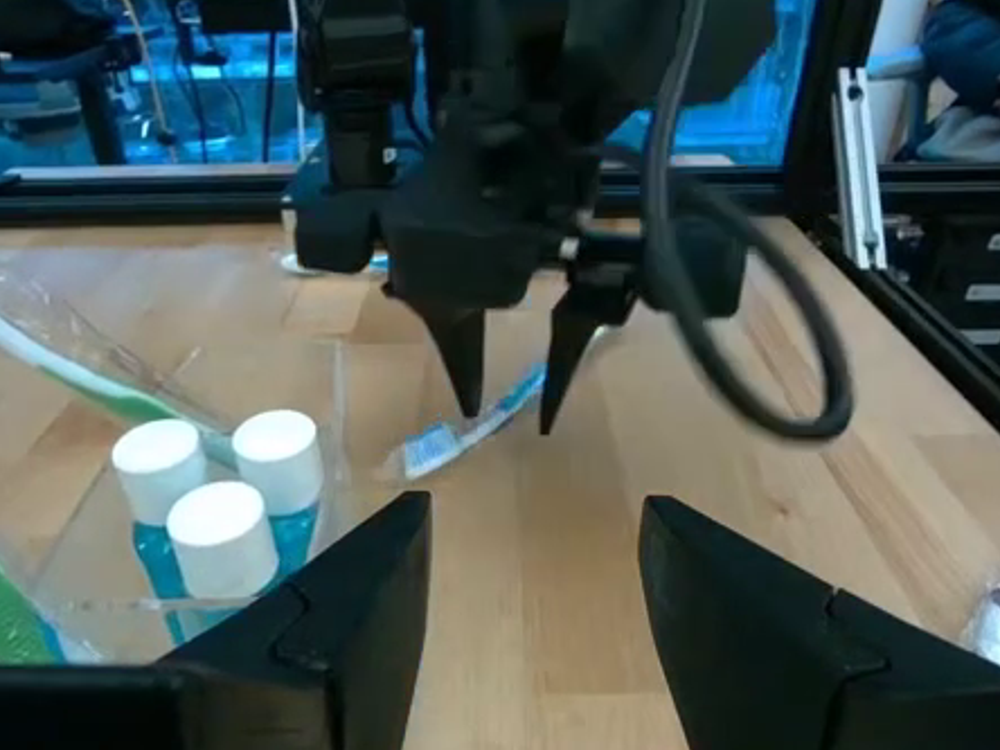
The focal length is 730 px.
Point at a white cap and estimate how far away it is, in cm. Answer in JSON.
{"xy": [221, 534], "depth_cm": 16.7}
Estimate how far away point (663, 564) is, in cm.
9.5
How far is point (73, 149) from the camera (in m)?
2.644
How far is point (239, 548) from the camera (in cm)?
16.8
